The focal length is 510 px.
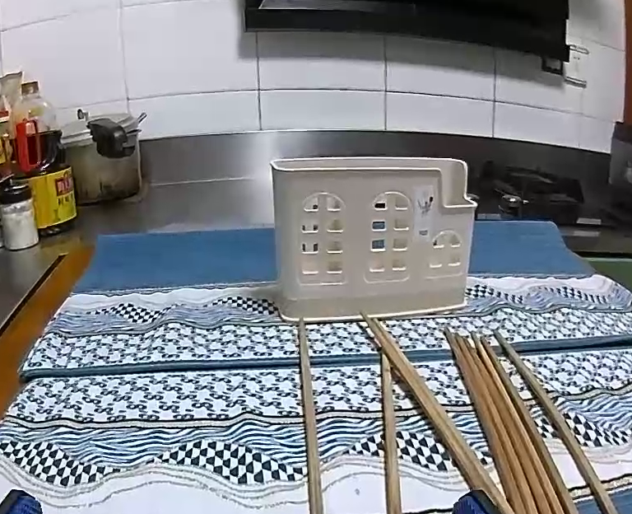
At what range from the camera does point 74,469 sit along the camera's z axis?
275 mm

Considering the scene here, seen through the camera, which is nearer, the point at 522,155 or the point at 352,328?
the point at 352,328

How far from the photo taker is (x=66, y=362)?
0.389 m

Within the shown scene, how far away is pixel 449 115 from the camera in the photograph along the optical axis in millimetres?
1350

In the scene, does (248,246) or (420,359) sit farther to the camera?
(248,246)

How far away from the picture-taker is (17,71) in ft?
3.576

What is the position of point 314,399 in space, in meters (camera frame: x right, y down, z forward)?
(0.000, 0.103, 0.360)

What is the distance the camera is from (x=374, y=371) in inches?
15.79

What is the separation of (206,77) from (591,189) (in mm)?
1064

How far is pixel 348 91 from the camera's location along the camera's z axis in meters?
1.283

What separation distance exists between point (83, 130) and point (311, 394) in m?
0.869

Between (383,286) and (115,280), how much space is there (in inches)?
12.41

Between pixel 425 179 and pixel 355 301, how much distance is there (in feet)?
0.429

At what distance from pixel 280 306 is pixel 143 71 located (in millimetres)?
941

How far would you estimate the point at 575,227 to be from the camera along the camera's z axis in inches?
38.58

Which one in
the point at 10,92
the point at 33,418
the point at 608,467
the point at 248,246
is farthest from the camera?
the point at 10,92

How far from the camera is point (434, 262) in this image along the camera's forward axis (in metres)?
0.484

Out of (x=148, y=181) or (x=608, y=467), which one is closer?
(x=608, y=467)

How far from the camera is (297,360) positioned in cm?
40.6

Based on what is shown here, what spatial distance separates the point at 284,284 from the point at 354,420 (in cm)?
17.0

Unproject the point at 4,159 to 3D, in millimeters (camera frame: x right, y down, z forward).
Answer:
(-603, -221, 863)

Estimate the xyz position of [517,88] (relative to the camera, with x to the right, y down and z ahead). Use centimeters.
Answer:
(59.3, -50.9, 135.5)

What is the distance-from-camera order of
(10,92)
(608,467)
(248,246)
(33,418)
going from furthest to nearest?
(10,92)
(248,246)
(33,418)
(608,467)
